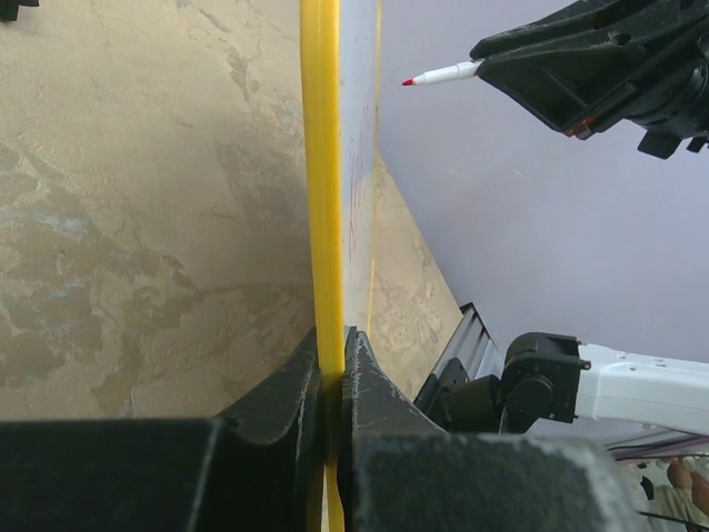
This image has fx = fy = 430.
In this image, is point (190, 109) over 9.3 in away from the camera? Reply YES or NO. YES.
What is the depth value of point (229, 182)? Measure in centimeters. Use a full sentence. The distance from the camera to point (229, 182) is 35.2 cm.
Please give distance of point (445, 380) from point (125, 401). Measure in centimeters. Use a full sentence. distance from point (445, 380) to point (125, 401) is roughly 37.4 cm
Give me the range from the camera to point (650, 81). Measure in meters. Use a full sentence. The estimated depth of point (650, 81) from the camera is 0.261 m.
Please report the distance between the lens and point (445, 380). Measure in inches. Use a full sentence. The camera sees point (445, 380) at a depth of 20.0 in.
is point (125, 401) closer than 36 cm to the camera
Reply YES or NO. YES.
